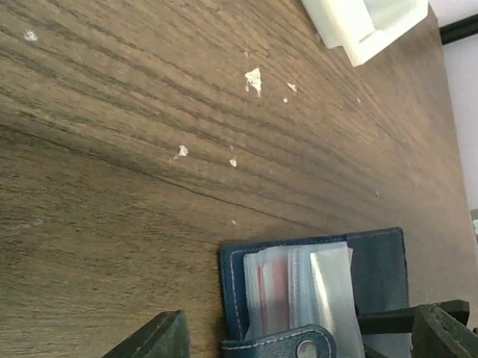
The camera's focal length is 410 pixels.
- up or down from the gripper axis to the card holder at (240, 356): down
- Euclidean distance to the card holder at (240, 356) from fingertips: 81 millimeters
